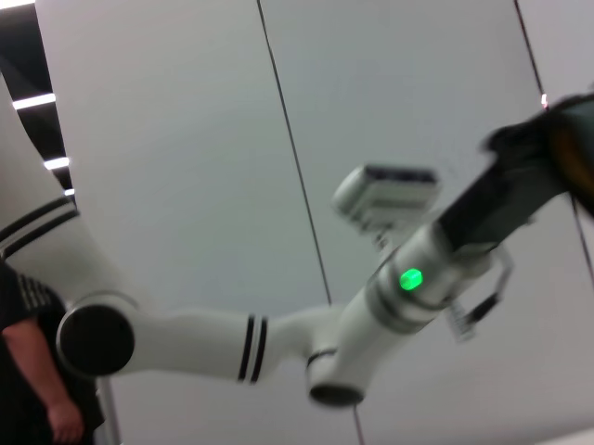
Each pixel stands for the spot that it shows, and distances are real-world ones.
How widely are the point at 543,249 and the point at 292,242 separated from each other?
384 millimetres

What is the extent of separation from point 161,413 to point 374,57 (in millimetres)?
667

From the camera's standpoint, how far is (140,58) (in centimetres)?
95.4

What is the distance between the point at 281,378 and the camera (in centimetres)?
88.1

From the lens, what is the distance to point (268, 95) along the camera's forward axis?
0.928 meters

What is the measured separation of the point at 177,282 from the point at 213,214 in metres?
0.123

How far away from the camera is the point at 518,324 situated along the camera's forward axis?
85.1cm

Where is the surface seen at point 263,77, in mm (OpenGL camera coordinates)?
(-66, 243, -931)

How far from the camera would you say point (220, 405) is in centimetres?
88.7

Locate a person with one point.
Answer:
[38,371]

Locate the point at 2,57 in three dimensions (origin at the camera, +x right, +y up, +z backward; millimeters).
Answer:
(-2053, 1135, -3868)

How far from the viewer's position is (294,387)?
2.879 ft

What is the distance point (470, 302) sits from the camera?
2.825ft

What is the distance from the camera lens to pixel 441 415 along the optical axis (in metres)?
0.845
